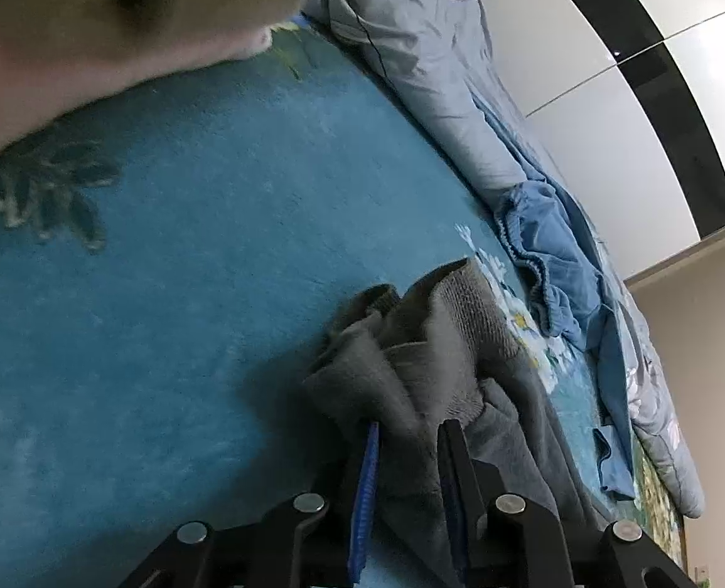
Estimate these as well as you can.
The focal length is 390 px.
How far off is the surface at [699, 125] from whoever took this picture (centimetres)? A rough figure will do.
Roughly 115cm.
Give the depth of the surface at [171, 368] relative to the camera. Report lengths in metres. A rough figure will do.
Maybe 0.12m.
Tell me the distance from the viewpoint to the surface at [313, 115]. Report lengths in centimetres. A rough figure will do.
Somewhere near 26cm.
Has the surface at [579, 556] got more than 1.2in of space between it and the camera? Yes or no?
Yes
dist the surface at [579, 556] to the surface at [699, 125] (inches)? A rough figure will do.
Around 81in.
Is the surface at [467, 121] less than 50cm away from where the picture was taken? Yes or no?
Yes
